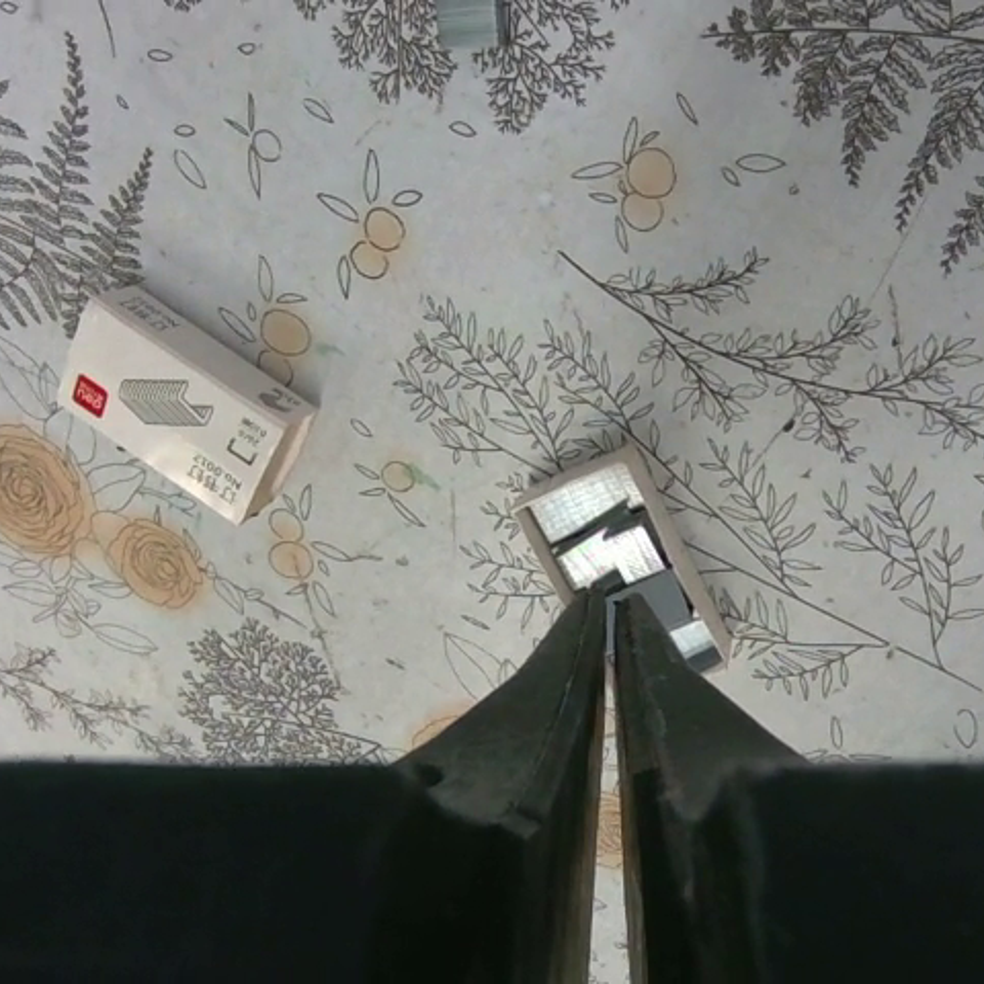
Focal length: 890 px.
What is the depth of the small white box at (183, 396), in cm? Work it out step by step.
Real size ≈ 3.3 cm
Opposite edges: (142, 459), (218, 345)
Apparent size = √((218 − 142)² + (459 − 345)²) = 137 px
Depth = focal length × real size ÷ apparent size = 890 × 3.3 ÷ 137 = 21.4 cm
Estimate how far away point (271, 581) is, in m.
0.239
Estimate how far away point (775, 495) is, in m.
0.201
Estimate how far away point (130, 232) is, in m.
0.210
